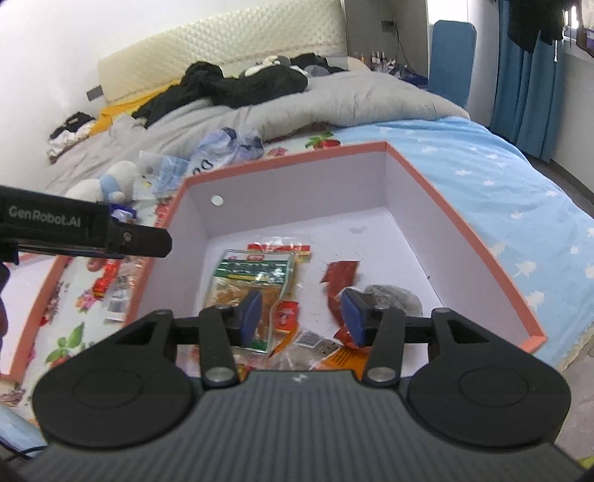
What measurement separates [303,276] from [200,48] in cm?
180.9

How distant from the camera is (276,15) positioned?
140.9cm

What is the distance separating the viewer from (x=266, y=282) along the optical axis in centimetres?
31.1

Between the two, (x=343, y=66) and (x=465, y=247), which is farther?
(x=343, y=66)

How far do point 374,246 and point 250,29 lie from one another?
1777 millimetres

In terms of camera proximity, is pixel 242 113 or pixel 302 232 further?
pixel 242 113

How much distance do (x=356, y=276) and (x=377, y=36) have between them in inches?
78.09

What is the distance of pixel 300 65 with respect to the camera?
4.255ft

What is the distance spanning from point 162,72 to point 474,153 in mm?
1867

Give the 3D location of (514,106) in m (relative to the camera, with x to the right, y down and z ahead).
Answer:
(1.595, -0.928, 1.446)

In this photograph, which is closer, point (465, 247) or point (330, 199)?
point (465, 247)

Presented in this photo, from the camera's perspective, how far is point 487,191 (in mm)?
428

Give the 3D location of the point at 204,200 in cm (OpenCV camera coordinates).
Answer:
(-14.6, -4.4, 39.6)

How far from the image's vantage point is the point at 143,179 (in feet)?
1.828

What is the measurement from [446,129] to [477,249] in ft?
1.900

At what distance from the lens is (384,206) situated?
43.2 centimetres

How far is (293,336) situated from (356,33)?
201.7cm

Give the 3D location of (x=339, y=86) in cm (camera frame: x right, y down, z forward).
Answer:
(12.1, -46.3, 79.9)

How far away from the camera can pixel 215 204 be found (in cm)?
40.3

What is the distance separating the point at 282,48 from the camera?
1.555 m

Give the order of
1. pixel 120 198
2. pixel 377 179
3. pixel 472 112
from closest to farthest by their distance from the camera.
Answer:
pixel 377 179, pixel 120 198, pixel 472 112

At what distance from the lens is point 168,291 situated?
0.269 meters

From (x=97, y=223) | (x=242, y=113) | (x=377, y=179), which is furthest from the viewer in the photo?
(x=242, y=113)
